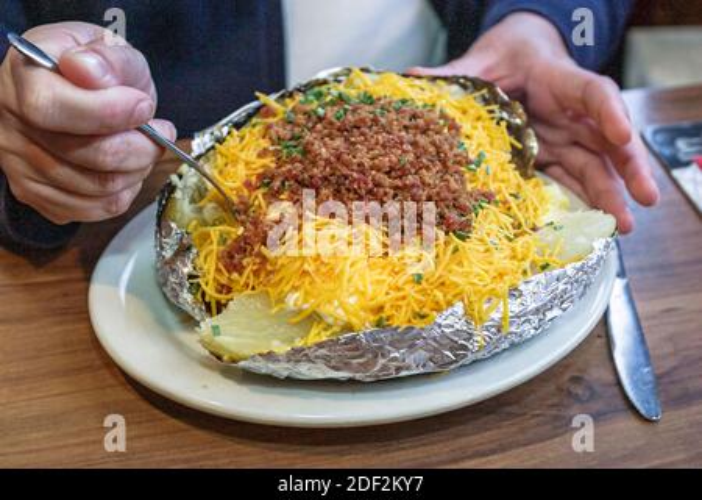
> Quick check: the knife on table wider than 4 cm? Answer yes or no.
no
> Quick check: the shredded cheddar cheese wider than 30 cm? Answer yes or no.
no
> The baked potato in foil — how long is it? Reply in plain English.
It comes to about 23.1 cm.
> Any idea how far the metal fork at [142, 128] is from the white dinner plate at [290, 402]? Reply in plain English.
Roughly 16.8 cm.
